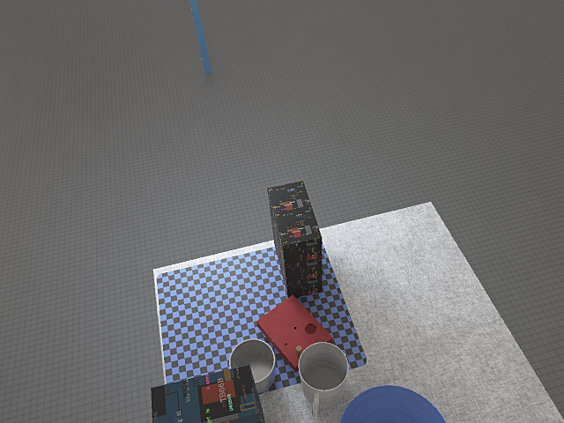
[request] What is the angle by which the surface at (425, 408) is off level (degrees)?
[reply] 47 deg.
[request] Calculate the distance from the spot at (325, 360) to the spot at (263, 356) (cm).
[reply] 13.3 cm.
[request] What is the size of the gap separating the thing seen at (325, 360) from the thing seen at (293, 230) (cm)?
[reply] 16.3 cm.
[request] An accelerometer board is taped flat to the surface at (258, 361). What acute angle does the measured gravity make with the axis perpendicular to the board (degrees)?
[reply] 0 deg.
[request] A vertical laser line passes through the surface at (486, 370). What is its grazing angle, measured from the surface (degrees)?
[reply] 90 deg.
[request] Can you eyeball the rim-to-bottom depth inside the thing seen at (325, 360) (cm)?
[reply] 10.9 cm.
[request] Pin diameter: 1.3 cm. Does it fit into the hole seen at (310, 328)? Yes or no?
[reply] Yes.
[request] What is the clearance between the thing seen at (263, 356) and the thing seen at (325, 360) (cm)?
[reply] 5.0 cm.
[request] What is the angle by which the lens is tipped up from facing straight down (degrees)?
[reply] 40 deg.
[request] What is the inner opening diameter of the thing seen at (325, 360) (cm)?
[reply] 8.7 cm.
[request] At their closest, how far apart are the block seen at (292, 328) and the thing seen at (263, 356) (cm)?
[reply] 2.2 cm.
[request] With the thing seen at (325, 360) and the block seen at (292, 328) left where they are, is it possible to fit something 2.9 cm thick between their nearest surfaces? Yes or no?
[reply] No.
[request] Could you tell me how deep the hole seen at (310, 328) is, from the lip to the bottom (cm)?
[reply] 0.9 cm.
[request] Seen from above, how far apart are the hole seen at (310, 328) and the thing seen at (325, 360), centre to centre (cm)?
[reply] 11.5 cm.
